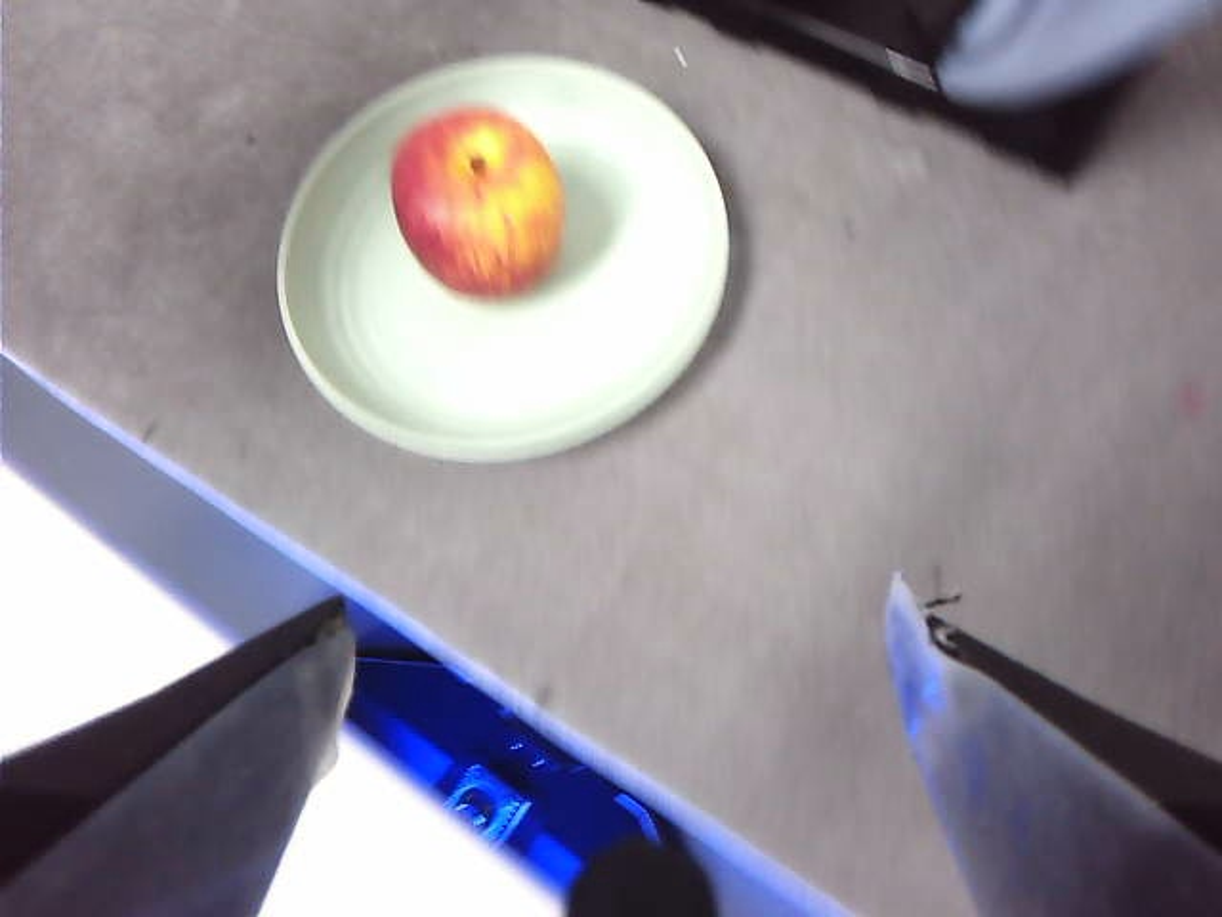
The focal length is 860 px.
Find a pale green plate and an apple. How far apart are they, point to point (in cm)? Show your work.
Pale green plate: at (451, 377), depth ≈ 38.4 cm
Apple: at (478, 191), depth ≈ 33.6 cm
Offset across the image ≈ 7.1 cm
Depth offset = 38.4 - 33.6 = 4.8 cm
Total distance = √(offset across the image² + depth offset²) = √(7.1² + 4.8²) = 8.6 cm
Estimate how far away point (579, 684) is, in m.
0.34
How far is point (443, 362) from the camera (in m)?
0.39
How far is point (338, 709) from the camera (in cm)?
12.3
